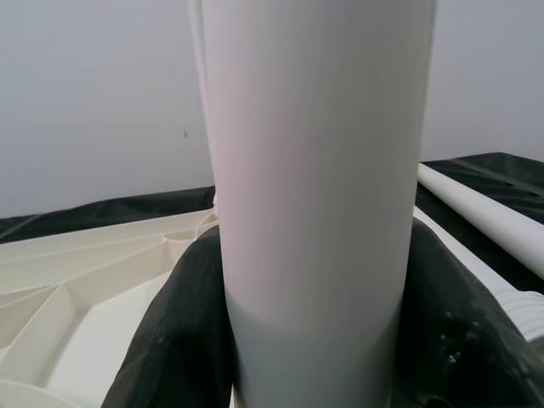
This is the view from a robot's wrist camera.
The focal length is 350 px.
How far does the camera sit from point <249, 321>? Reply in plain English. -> Seen from the camera, point <249, 321> lies at a depth of 6.1 cm.
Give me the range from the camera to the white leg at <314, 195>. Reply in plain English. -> The estimated depth of the white leg at <314, 195> from the camera is 5.4 cm.
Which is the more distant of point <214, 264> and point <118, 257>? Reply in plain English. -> Between point <214, 264> and point <118, 257>, the more distant from the lens is point <118, 257>.
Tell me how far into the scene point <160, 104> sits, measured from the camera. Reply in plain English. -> Point <160, 104> has a depth from the camera of 50.3 cm.
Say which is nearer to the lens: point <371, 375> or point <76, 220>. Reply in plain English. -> Point <371, 375> and point <76, 220> differ in depth, and the closer of them is point <371, 375>.
